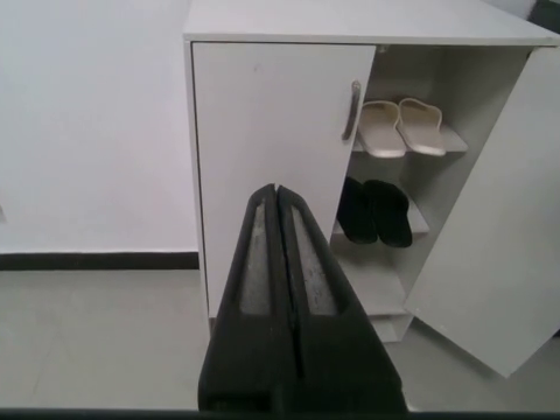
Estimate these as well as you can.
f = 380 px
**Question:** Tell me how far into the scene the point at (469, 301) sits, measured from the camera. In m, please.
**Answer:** around 0.780 meters

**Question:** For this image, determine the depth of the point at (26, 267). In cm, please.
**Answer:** around 102.0 centimeters

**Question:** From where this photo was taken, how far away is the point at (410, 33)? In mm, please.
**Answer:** around 487 millimeters

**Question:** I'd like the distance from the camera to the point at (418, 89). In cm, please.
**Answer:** around 83.1 centimeters

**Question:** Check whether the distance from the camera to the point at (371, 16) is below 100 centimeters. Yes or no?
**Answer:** yes

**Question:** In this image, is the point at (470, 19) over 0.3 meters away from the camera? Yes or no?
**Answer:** yes

